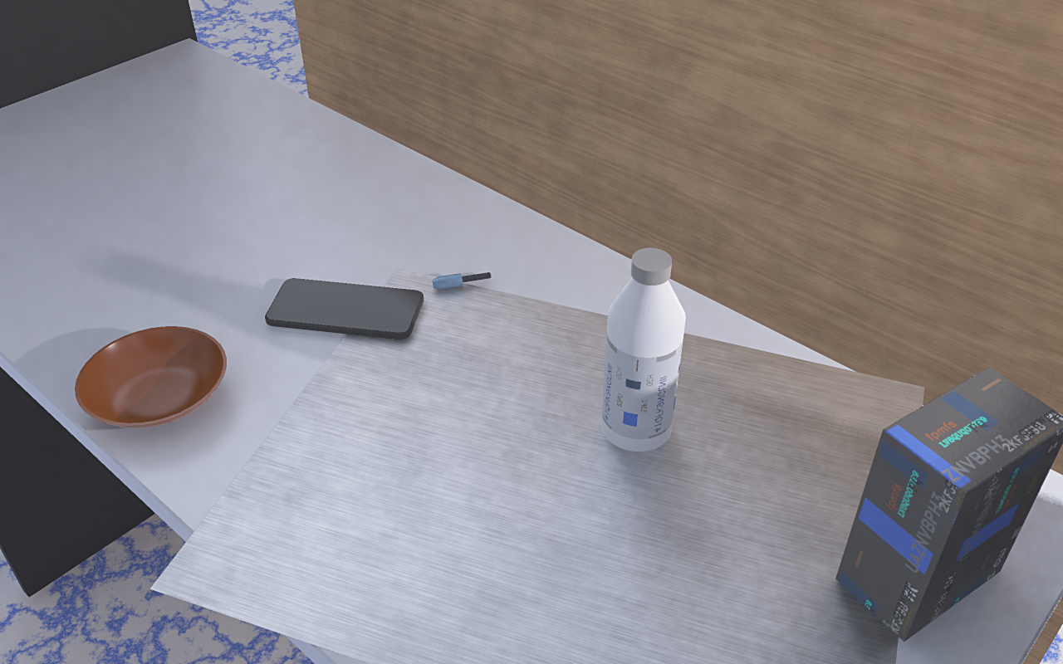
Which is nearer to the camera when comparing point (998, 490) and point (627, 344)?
point (998, 490)

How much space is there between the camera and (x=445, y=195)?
115.3cm

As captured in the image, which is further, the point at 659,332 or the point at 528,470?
the point at 528,470

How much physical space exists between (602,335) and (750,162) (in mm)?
320

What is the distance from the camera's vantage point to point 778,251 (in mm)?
1182

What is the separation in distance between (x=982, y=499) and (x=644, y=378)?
0.858ft

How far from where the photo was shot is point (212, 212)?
112.8 centimetres

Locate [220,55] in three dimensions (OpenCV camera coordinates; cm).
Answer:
(-43.6, -38.8, 142.7)

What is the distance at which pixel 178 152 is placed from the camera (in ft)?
4.022

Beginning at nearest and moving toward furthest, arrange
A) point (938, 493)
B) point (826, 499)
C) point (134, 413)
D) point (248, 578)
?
point (938, 493) → point (248, 578) → point (826, 499) → point (134, 413)

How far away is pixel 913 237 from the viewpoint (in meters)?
1.052

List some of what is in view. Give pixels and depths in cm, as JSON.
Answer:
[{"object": "plug", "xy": [457, 280], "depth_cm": 101.5}, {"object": "box", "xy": [947, 499], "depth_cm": 62.6}]

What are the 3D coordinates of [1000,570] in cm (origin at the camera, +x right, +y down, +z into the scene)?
(34.9, 17.8, 75.7)

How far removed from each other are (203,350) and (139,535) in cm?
102.0

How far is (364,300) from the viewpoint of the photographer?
3.264ft

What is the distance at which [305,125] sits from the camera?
1275 millimetres

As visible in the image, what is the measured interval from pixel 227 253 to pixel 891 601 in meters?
0.726

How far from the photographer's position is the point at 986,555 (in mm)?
712
